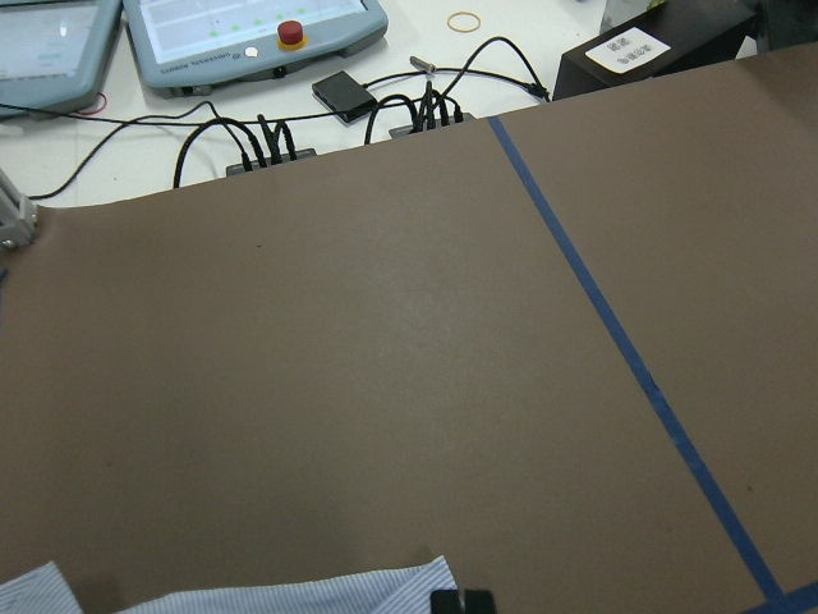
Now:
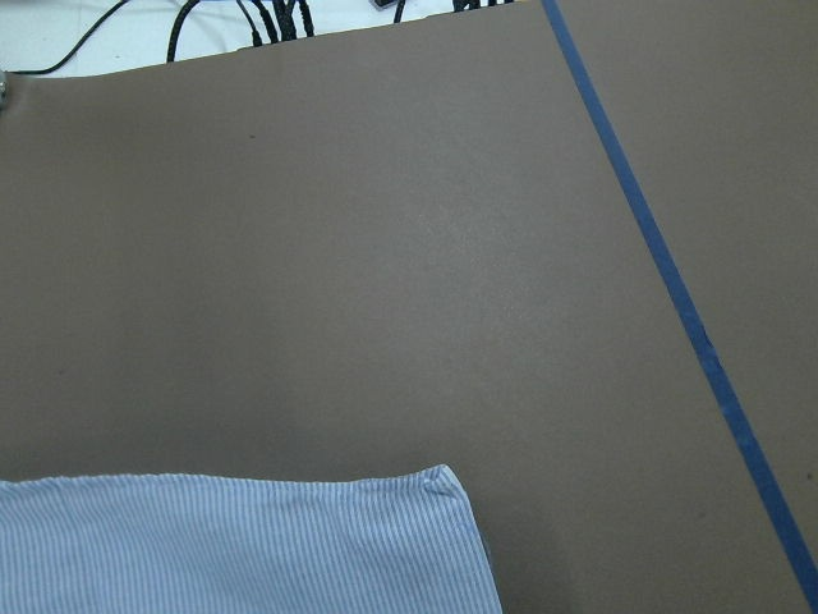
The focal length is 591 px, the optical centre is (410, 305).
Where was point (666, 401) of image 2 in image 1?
[628, 438]
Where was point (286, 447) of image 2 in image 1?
[316, 509]
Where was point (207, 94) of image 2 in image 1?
[215, 212]
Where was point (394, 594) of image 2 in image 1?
out of view
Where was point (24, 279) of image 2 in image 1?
[67, 384]
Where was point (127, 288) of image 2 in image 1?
[161, 384]
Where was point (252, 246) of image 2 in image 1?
[267, 339]
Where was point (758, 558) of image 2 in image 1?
[718, 560]
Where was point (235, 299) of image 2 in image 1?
[258, 386]
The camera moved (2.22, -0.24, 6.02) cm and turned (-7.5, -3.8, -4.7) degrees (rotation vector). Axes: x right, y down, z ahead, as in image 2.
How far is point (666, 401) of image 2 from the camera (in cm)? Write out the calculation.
Match in image 1: (628, 438)
Lens distortion: small
Corrected for the turn = (628, 438) rotated by (7.5, 3.8, 4.7) degrees = (659, 380)
Disparity in y = 380 - 401 = -21 px
Pixels from centre = 380 - 305 = 75 px
Depth = (focal length × move down - pixels from centre × move ahead) / disparity = (591 × (-0.24) - 75 × 6.02) / (-21) = (-141.84 - 451.5) / (-21) = -593.34 / (-21) = 28.3 cm
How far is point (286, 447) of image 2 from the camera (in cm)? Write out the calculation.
Match in image 1: (316, 509)
Lens distortion: small
Corrected for the turn = (316, 509) rotated by (7.5, 3.8, 4.7) degrees = (346, 418)
Disparity in x = 346 - 286 = 60 px
Pixels from centre = 346 - 410 = -64 px
Depth = (focal length × move right - pixels from centre × move ahead) / disparity = (591 × 2.22 - (-64) × 6.02) / 60 = (1312.02 - (-385.28)) / 60 = 1697.3 / 60 = 28.3 cm
